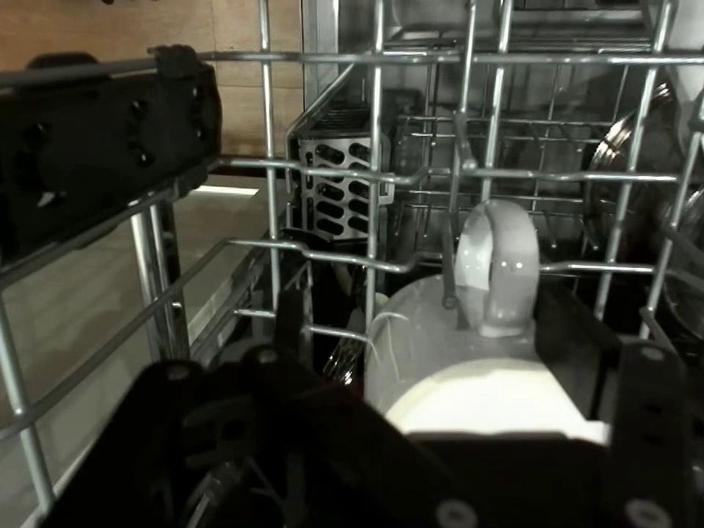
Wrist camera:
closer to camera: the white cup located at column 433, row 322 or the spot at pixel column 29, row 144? Looks like the spot at pixel column 29, row 144.
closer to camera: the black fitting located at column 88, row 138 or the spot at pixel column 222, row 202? Looks like the black fitting located at column 88, row 138.
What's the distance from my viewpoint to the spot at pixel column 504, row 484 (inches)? Somewhere near 3.4in.
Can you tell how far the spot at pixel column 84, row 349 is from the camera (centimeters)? 38.6cm.
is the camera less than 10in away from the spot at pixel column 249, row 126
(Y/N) N
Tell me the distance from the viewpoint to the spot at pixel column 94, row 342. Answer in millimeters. About 396mm.
